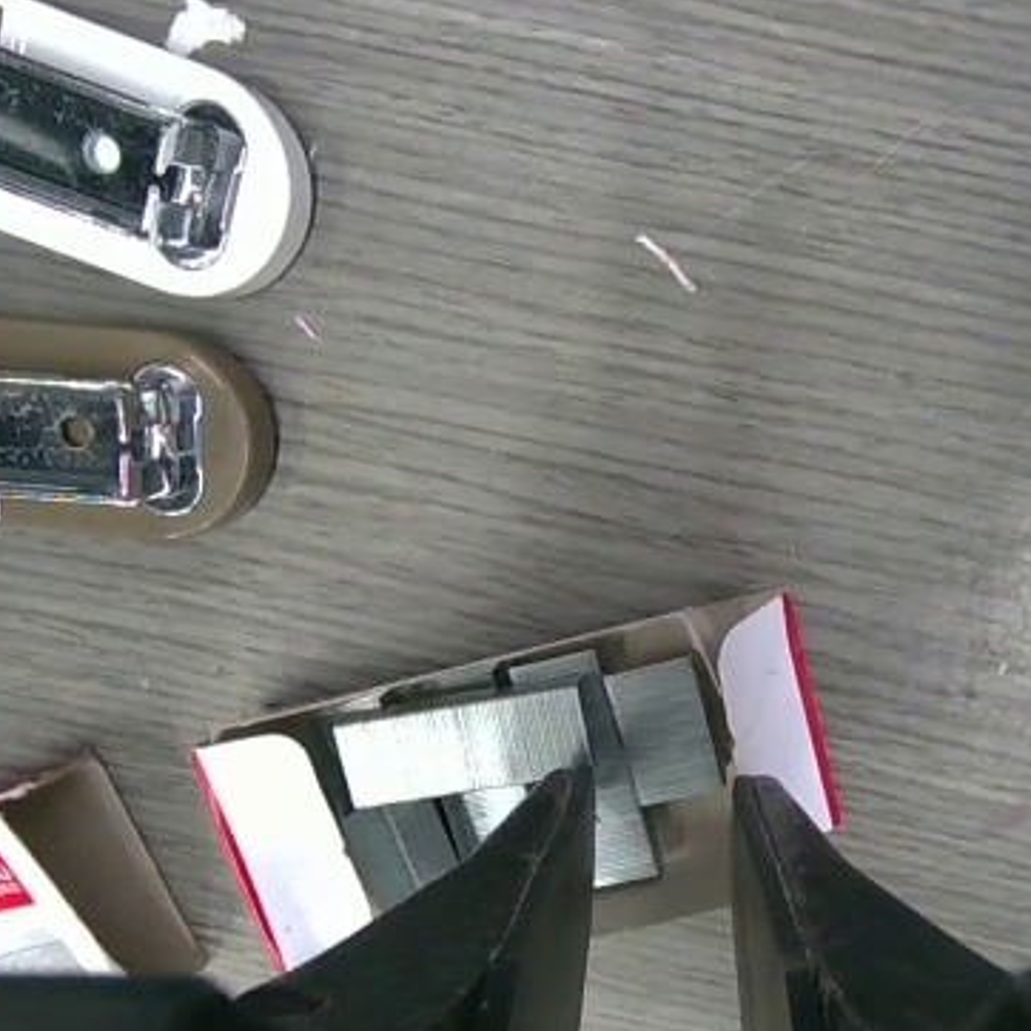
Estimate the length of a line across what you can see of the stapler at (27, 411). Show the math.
Real span ~ 2.7 cm
Edge pixels: (27, 524), (28, 322)
Apparent span = sqrt((28 - 27)**2 + (524 - 322)**2) = 202 px
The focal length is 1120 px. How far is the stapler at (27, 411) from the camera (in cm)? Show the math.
Depth = focal length * real span / apparent span = 1120 * 2.7 / 202 = 15.0 cm
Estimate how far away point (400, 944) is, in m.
0.088
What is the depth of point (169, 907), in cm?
17.4
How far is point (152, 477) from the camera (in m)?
0.144
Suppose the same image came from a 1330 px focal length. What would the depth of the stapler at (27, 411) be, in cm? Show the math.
Depth = focal length * real span / apparent span = 1330 * 2.7 / 202 = 17.8 cm
